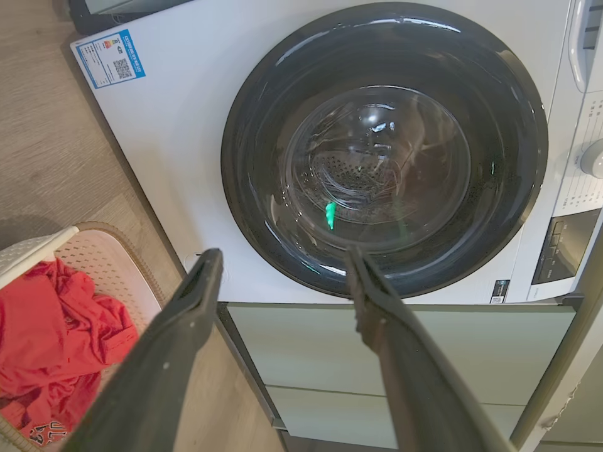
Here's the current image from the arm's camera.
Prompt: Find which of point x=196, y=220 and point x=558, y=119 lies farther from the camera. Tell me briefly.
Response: I think point x=196, y=220.

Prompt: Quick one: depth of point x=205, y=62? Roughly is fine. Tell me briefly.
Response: Depth: 44 centimetres.

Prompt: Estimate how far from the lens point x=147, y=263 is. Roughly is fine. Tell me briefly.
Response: 65 centimetres from the camera.

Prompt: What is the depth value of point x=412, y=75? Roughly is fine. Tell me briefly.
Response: I'd say 39 centimetres.

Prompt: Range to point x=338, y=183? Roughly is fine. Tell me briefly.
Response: I'd estimate 54 centimetres.

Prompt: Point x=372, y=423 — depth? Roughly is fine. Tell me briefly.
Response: Maybe 111 centimetres.

